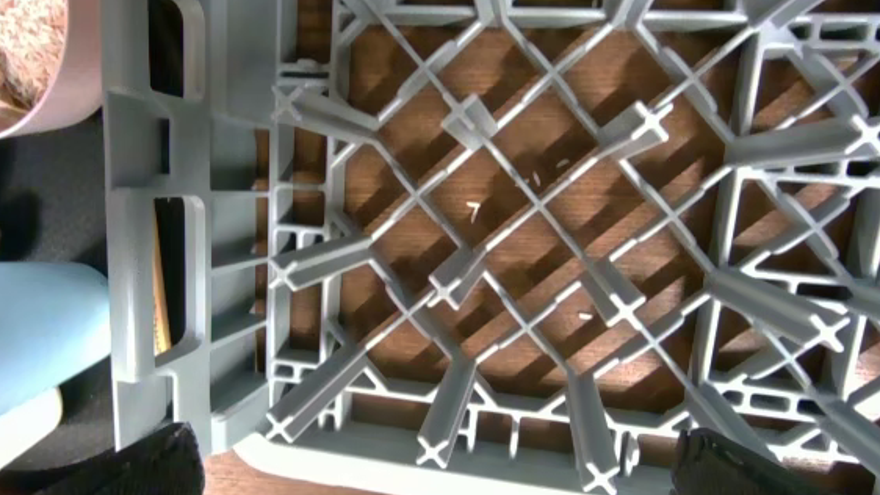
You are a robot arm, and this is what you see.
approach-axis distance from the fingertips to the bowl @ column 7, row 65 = 182 mm
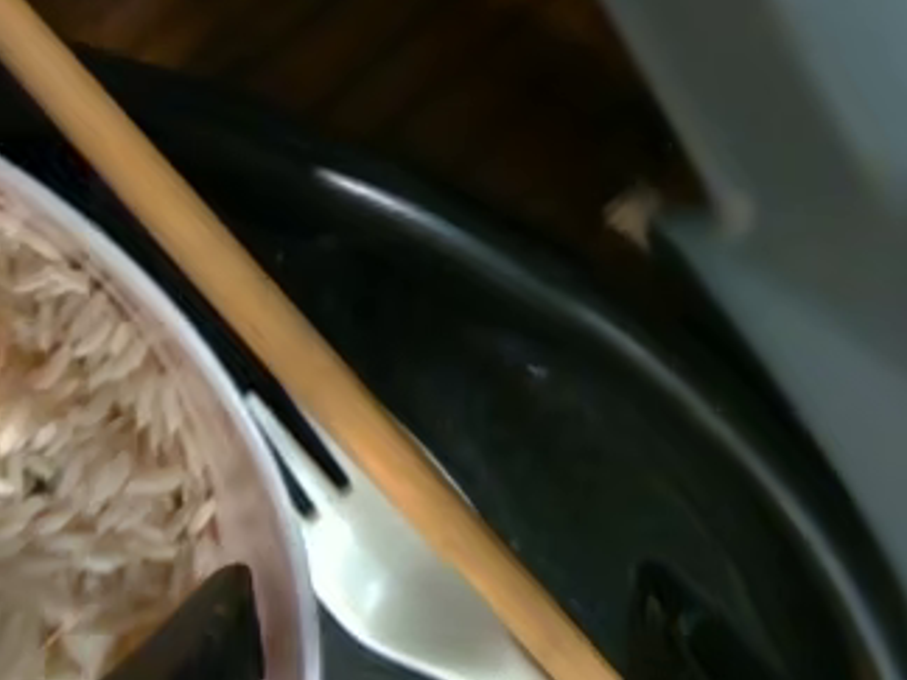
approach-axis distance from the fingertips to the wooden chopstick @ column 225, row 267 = 30 mm
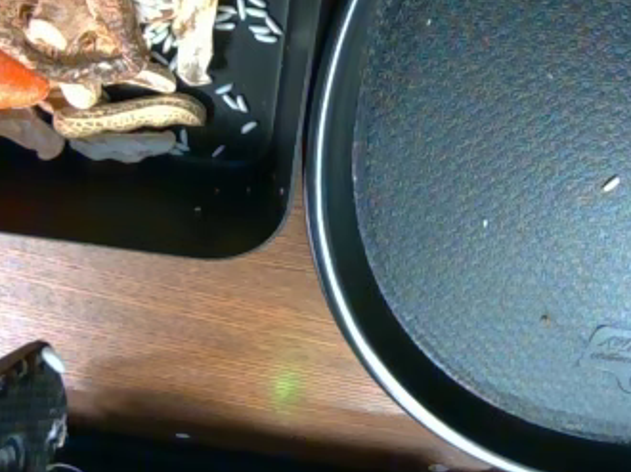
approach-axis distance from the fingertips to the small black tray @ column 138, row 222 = 97 mm
